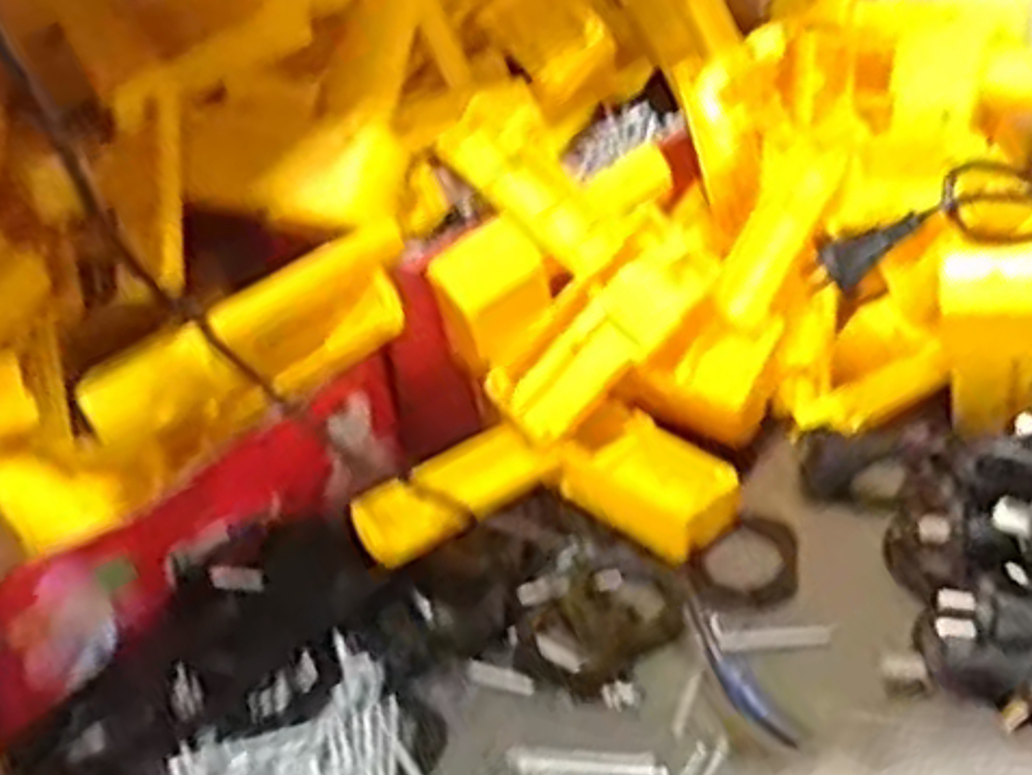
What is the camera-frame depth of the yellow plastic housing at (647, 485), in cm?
57.5
